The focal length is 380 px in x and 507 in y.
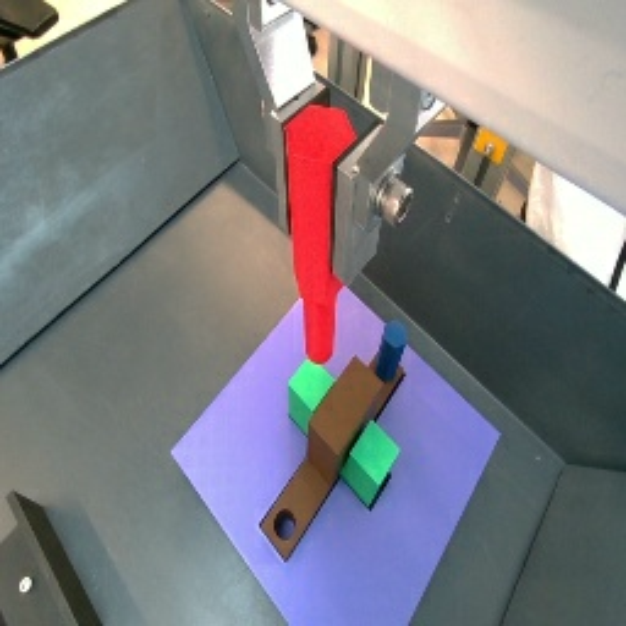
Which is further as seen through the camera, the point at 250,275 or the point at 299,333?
the point at 250,275

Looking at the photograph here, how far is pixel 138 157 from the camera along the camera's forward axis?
524 mm

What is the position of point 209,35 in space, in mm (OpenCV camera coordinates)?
(-136, -293, 532)

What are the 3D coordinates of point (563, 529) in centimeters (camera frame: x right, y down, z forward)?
(25.1, 15.9, 36.8)

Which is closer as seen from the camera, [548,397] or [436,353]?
[548,397]

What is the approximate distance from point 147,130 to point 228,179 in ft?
0.402

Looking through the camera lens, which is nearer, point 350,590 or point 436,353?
point 350,590

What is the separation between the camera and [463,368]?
0.466 meters

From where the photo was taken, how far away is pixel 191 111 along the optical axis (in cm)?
55.9

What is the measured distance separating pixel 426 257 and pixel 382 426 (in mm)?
162

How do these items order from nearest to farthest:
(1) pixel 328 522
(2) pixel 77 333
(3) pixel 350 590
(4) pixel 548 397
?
(3) pixel 350 590, (1) pixel 328 522, (4) pixel 548 397, (2) pixel 77 333

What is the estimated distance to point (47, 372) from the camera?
17.77 inches

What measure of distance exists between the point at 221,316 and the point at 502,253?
326 millimetres

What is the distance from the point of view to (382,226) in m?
0.472

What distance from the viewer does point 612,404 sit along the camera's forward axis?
13.98 inches

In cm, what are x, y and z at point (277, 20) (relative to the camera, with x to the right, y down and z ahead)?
(-0.9, -7.1, 12.3)

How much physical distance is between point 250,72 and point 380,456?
1.299 feet

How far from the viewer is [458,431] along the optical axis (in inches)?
14.73

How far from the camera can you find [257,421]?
1.232ft

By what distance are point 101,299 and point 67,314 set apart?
0.043 meters

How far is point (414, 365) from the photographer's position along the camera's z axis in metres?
0.403

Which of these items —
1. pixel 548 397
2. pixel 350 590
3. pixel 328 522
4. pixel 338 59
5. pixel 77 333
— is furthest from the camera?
pixel 338 59

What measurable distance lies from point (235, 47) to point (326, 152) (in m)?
0.451
